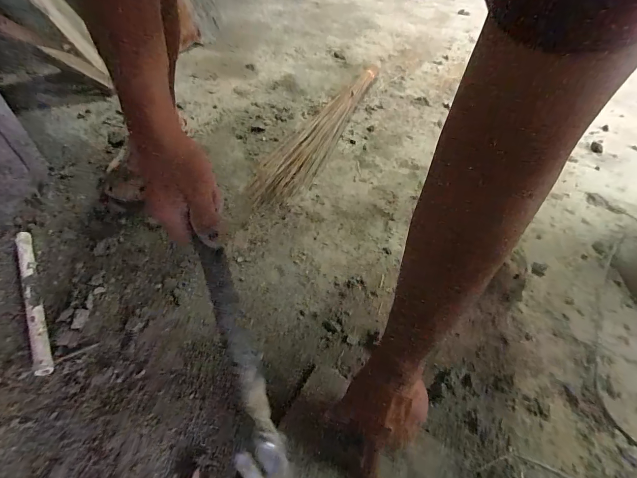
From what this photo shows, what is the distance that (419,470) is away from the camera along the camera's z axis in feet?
1.355

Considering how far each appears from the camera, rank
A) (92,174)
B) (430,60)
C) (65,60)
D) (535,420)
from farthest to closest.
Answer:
(430,60) → (65,60) → (92,174) → (535,420)

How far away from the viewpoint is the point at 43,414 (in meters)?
0.429

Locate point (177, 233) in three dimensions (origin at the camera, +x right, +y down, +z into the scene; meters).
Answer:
(-0.278, -0.013, 0.627)

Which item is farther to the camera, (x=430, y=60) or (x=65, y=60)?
(x=430, y=60)

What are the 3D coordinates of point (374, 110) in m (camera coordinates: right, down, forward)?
(0.166, -0.388, 0.969)

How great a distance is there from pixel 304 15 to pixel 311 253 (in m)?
1.378

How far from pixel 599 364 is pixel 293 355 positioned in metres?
0.480

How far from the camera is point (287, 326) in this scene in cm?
52.6

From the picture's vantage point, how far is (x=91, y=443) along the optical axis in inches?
16.24

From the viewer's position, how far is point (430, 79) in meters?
1.121

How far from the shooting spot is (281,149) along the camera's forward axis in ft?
2.598

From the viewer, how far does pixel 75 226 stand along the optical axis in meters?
0.619

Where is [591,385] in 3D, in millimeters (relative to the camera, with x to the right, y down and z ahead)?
(407, 217, 508)

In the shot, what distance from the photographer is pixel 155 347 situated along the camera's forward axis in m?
0.489

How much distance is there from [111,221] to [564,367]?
835 mm

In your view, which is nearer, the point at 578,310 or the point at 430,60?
the point at 578,310

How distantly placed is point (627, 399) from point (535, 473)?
209 millimetres

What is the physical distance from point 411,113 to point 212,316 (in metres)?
0.809

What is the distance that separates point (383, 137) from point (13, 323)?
0.860 metres

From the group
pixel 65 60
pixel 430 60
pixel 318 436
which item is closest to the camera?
pixel 318 436

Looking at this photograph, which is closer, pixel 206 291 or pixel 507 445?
pixel 507 445

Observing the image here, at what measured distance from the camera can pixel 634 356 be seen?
1.817 ft
